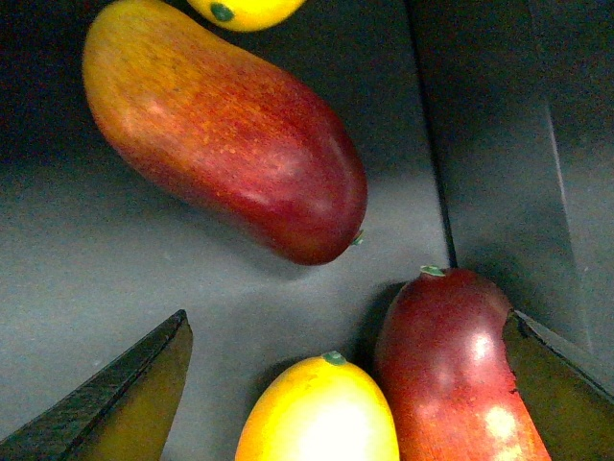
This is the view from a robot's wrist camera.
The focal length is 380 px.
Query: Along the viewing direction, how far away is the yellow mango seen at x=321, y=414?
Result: 12.1 centimetres
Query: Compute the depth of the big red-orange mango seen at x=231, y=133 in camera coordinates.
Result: 11.9 centimetres
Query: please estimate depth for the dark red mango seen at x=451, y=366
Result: 13.0 centimetres
